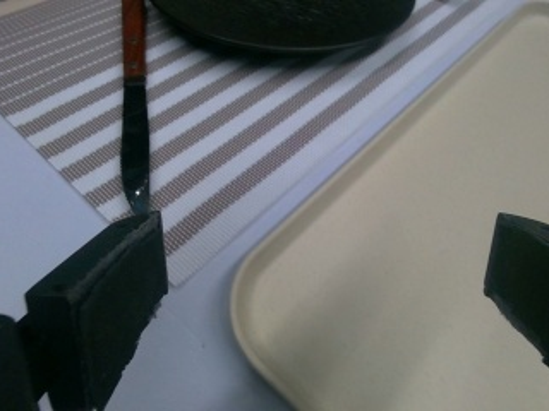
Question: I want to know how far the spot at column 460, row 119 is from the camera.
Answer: 23.0 cm

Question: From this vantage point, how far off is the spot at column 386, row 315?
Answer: 15.8 cm

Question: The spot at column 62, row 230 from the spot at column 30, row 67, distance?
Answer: 13.2 cm

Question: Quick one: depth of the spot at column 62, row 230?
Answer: 18.0 cm

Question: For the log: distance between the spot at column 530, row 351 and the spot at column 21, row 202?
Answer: 24.4 cm

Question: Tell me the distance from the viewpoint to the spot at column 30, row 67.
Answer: 24.5 cm

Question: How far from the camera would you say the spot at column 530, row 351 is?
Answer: 15.1 cm

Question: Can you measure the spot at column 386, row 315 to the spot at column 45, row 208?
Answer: 16.9 cm

